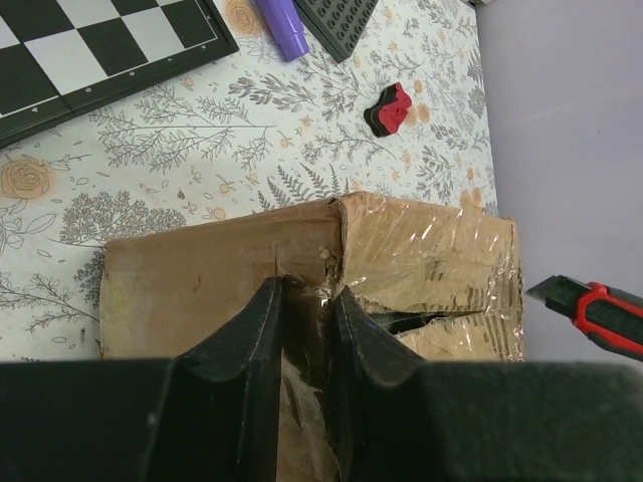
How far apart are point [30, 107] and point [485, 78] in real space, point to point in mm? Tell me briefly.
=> Around 756mm.
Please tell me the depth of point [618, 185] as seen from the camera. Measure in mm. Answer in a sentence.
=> Point [618, 185] sits about 605mm away.
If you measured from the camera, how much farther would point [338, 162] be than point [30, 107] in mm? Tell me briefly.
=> Estimated 203mm.
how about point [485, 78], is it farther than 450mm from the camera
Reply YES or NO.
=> YES
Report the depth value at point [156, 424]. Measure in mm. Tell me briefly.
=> Close to 31mm.
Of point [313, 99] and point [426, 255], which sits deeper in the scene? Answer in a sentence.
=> It would be point [313, 99].
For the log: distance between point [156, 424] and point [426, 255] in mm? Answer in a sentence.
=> My estimate is 152mm.
